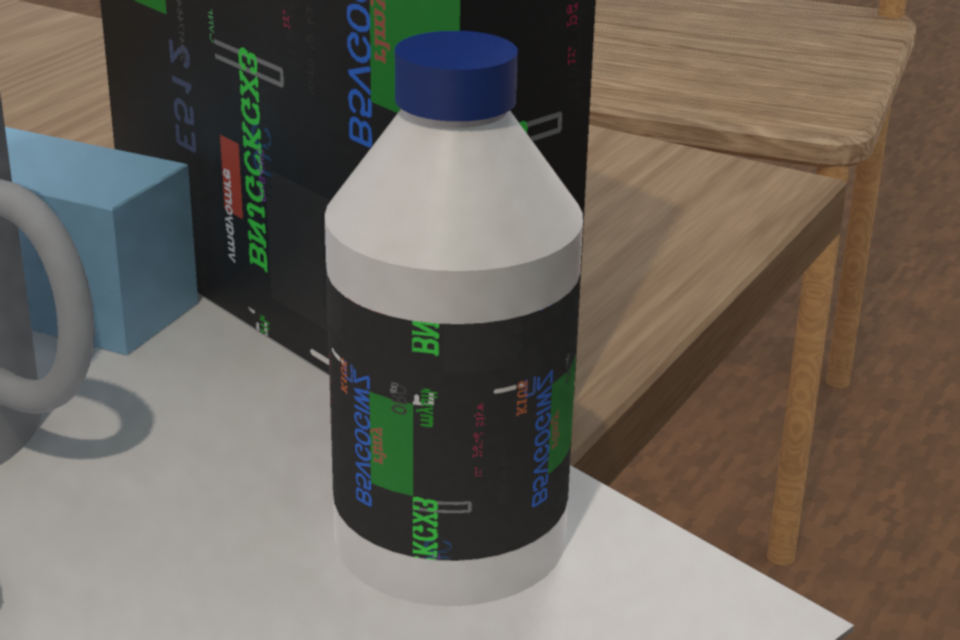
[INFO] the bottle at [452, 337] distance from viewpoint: 38.3 centimeters
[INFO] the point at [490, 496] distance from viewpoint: 40.7 centimeters
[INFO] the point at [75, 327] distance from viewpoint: 43.9 centimeters
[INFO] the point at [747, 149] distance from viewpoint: 139.6 centimeters
